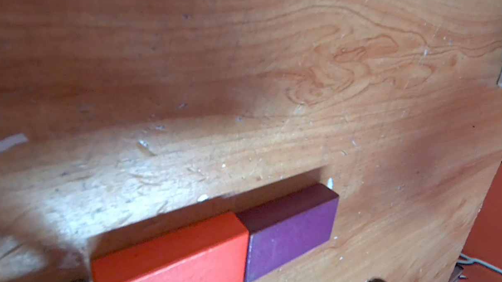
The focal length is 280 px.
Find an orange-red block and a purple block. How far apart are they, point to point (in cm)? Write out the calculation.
Orange-red block: pixel (159, 278), depth ≈ 10.0 cm
Purple block: pixel (289, 224), depth ≈ 13.2 cm
Difference in the image plane ≈ 5.4 cm
Depth difference = 13.2 - 10.0 = 3.2 cm
Distance = √(difference in the image plane² + depth difference²) = √(5.4² + 3.2²) = 6.3 cm
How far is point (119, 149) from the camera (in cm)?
9.0
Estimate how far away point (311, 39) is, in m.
0.119
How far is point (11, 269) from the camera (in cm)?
8.4
